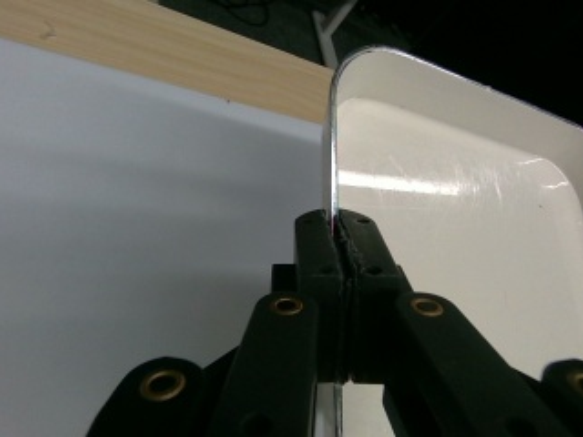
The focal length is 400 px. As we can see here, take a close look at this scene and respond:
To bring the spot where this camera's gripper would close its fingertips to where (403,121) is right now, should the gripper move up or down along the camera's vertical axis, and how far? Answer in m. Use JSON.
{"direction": "up", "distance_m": 0.047}

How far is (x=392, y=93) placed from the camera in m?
0.152

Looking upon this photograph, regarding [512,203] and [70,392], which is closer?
[70,392]

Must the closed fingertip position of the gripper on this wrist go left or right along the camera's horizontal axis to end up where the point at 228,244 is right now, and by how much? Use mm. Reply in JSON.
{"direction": "left", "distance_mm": 44}

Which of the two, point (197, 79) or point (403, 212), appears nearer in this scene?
point (403, 212)

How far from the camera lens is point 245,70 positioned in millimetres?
310

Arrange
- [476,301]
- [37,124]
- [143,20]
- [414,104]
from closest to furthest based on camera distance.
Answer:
[476,301]
[414,104]
[37,124]
[143,20]

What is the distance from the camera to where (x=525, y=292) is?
0.489 ft

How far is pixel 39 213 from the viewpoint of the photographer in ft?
0.543

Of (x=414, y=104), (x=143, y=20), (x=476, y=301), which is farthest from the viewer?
(x=143, y=20)

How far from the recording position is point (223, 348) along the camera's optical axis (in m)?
0.181

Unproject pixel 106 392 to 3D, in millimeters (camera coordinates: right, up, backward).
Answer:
(-70, -66, -150)

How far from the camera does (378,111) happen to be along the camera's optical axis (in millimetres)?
156

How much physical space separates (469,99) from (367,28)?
1846 millimetres

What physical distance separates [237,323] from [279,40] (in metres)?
1.397

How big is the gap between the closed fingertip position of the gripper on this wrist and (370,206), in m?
0.029

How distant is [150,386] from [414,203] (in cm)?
11.7

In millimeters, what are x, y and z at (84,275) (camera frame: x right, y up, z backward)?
(-85, -24, -164)

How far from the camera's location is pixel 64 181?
177 millimetres

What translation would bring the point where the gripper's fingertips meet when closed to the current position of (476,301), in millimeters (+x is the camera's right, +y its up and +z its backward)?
(54, -22, -26)

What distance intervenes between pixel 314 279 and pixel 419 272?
0.072 metres

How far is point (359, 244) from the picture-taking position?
0.278ft

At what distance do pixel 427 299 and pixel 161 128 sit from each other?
189 mm

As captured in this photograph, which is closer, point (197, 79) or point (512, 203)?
point (512, 203)

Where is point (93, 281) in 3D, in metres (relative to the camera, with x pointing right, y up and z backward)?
(-0.082, -0.026, -0.165)

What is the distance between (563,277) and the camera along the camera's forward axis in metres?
0.161

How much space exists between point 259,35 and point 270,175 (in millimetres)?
1271
